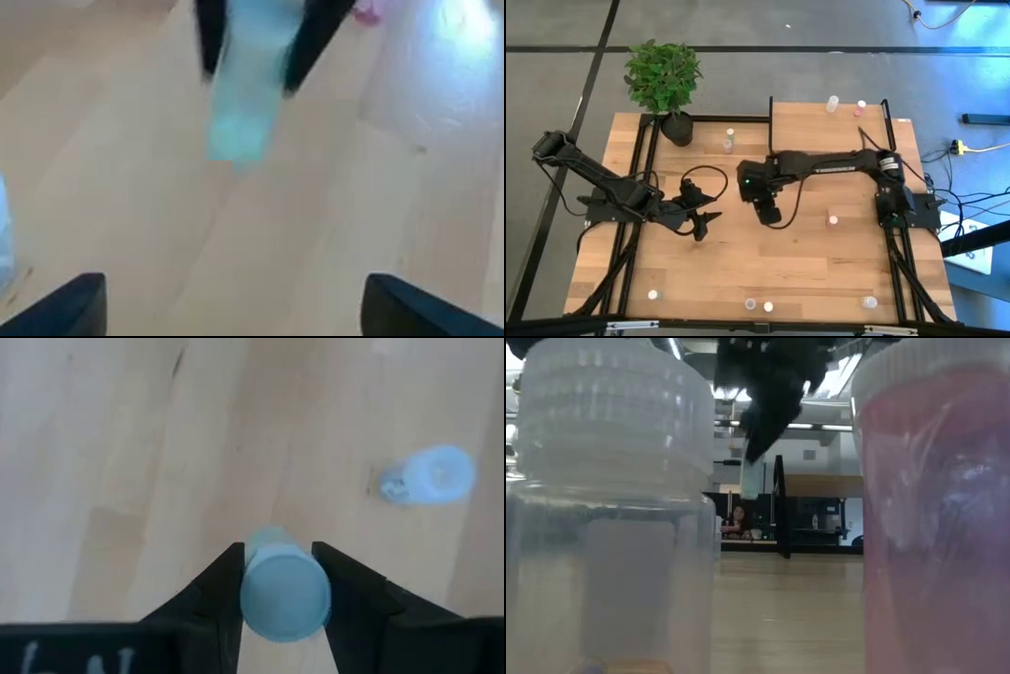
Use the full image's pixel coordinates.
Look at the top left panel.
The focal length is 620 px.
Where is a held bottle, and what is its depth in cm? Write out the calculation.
Location: (243, 83)
Edges: (216, 68), (284, 82)
Span in the image = √((284 − 216)² + (82 − 68)²) = 69 px
Actual span ≈ 2.3 cm
Depth = focal length × actual span / span in the image = 620 × 2.3 / 69 = 20.7 cm
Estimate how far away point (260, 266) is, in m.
0.311
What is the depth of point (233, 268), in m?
0.308
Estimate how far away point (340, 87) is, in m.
0.401
